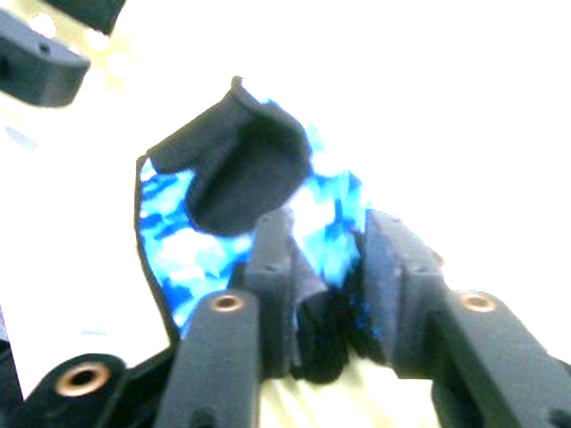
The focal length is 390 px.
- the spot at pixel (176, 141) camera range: 15.8 centimeters
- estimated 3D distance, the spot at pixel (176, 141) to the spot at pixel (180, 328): 7.9 centimeters
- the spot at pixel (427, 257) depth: 7.7 centimeters
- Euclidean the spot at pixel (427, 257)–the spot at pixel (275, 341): 3.4 centimeters
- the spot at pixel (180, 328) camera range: 11.1 centimeters
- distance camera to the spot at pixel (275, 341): 7.5 centimeters
